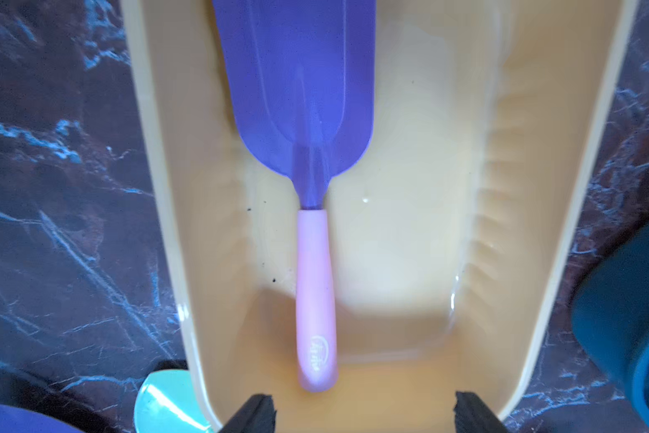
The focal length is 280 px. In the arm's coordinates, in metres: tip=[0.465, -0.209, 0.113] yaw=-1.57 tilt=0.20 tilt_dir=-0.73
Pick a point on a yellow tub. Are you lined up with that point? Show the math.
Yellow tub: at (540, 216)
Where the gripper would land: (342, 283)
Offset right in the image: about 0.092 m
Offset up in the image: about 0.049 m
Image right, in the arm's axes = (cos(yaw), sin(yaw)) = (cos(-1.57), sin(-1.57)) = (0.001, -1.000)
Image up, in the arm's axes = (-sin(yaw), cos(yaw)) = (1.000, 0.001)
Move = offset right * image right + offset up * image up = 0.092 * (0.001, -1.000) + 0.049 * (1.000, 0.001) = (0.049, -0.092) m
New position = tip + move = (0.465, -0.209) + (0.049, -0.092) = (0.514, -0.301) m
Length of the move = sqrt(0.049^2 + (-0.092)^2) = 0.104 m
Lined up (within 0.02 m)? 0.104 >= 0.02, so no
